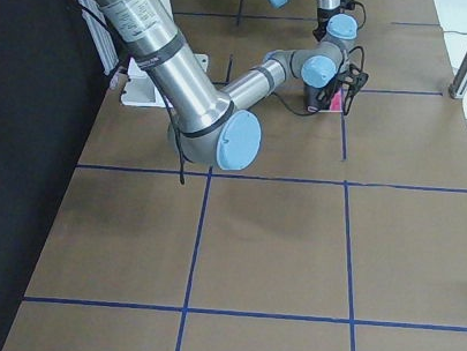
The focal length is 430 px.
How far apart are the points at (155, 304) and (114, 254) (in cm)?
18.0
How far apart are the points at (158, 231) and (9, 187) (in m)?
0.392
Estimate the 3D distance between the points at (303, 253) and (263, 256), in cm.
10.5
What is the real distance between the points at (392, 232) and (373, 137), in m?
0.337
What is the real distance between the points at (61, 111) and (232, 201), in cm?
62.5
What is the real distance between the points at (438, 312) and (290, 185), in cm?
50.6
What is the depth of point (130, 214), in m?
1.173
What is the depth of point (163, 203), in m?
1.193
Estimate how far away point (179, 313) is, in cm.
101.5
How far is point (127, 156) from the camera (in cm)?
129.6
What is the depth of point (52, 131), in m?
1.285
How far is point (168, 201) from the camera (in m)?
1.196
